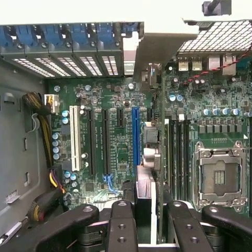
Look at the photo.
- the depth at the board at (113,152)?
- Maybe 11.2 in.
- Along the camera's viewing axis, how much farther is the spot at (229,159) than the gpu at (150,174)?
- The gap is 5.5 in.
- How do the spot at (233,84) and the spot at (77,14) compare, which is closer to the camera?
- The spot at (77,14) is in front.
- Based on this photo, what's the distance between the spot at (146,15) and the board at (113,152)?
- I get 7.4 in.
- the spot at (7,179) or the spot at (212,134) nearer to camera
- The spot at (7,179) is the nearer one.
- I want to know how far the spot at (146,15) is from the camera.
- I'd say 5.2 in.
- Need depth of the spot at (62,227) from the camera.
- I'd say 3.4 in.
